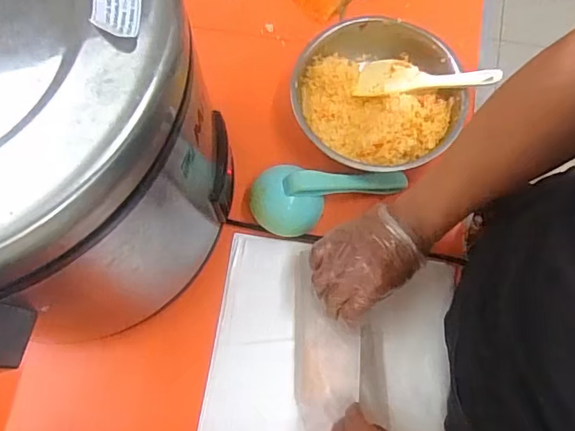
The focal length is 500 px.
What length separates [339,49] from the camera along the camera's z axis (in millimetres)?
711

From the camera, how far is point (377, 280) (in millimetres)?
526

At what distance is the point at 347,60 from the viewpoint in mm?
720

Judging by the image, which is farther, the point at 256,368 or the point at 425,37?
the point at 425,37

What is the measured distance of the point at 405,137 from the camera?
2.122 ft

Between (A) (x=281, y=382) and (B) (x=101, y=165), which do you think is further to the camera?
(A) (x=281, y=382)

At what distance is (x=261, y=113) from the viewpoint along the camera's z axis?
0.750m

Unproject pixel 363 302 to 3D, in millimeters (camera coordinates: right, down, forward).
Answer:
(80, 90, 529)

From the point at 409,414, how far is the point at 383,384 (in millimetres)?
42

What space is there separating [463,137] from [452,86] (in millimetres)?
214

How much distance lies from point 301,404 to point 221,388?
0.096m

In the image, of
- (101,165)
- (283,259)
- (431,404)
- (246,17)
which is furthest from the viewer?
(246,17)

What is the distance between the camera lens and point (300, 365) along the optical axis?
0.593 metres

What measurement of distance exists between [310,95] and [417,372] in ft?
1.237

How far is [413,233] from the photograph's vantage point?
0.551 m

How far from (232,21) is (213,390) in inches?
20.61

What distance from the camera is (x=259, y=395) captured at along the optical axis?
0.596 m

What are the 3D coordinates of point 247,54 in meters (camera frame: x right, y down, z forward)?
(-0.059, -0.239, 0.747)

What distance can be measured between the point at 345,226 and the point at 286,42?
34.2cm

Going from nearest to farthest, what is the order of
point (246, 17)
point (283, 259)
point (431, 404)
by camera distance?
point (431, 404) → point (283, 259) → point (246, 17)

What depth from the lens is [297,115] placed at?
0.661 m

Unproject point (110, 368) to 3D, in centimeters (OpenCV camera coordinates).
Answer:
(-22.5, 19.6, 63.6)
